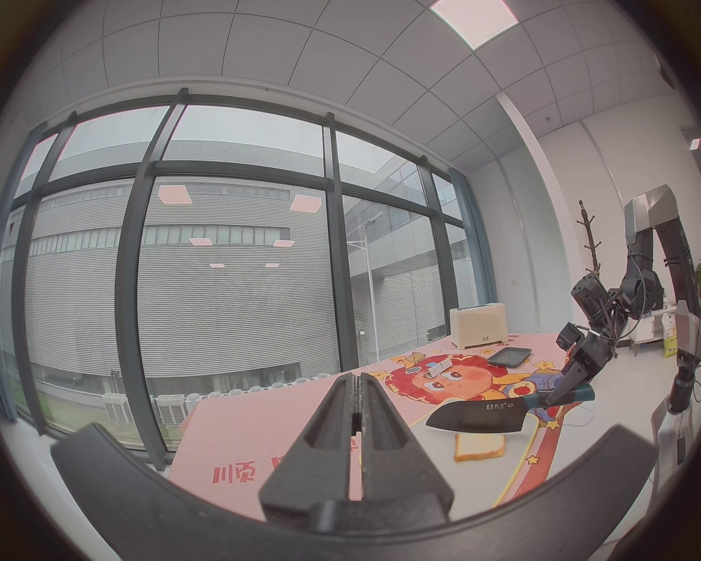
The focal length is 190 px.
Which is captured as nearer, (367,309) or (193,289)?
(193,289)

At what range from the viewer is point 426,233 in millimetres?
2137

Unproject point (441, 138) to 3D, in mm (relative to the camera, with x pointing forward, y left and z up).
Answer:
(2018, -1198, 1823)

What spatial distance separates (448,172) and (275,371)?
3548 millimetres

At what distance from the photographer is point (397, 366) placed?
0.62 m

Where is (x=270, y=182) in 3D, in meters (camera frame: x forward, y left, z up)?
(1.350, 0.637, 0.748)

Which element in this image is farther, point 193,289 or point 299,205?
point 299,205

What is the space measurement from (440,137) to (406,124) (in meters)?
0.54

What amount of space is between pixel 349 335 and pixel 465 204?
101.38 inches

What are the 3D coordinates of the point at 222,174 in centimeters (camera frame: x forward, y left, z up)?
(114.2, 95.2, 75.9)

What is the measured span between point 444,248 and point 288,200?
180.8 cm

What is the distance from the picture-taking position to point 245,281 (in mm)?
1176

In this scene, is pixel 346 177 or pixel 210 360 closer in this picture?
pixel 210 360

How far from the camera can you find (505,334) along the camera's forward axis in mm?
626

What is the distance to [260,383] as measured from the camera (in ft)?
3.64

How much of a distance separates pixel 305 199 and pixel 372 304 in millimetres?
1044

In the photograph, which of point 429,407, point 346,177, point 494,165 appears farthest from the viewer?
point 494,165

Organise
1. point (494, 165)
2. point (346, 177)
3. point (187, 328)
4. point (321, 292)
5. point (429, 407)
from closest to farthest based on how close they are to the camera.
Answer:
1. point (429, 407)
2. point (187, 328)
3. point (321, 292)
4. point (346, 177)
5. point (494, 165)

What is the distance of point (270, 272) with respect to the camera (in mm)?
1268

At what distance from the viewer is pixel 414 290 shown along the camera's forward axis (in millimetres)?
1879

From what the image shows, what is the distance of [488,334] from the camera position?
2.125ft

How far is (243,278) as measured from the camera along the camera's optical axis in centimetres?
117.2

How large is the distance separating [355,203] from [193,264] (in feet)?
4.59
